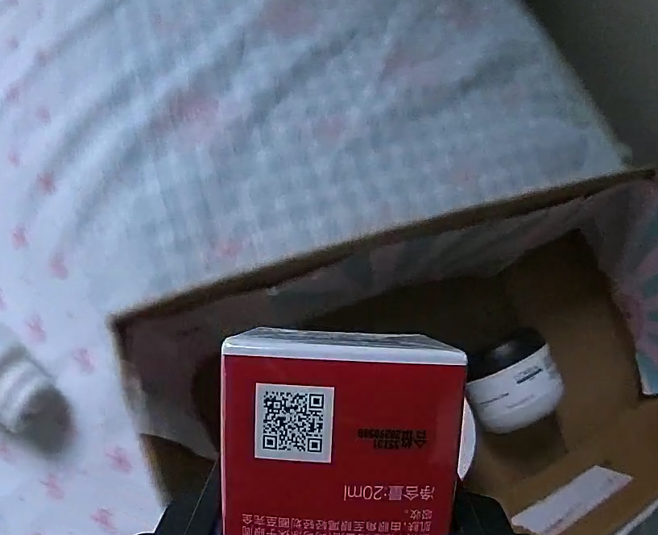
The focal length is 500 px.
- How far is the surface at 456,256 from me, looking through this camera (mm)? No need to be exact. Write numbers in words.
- two hundred sixty millimetres
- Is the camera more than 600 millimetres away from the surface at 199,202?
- no
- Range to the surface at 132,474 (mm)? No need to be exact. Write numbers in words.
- two hundred forty-four millimetres
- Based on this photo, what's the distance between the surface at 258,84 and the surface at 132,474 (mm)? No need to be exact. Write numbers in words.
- two hundred sixty-five millimetres
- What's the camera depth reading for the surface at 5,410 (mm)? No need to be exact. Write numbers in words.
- two hundred fifteen millimetres
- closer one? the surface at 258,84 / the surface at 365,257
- the surface at 365,257
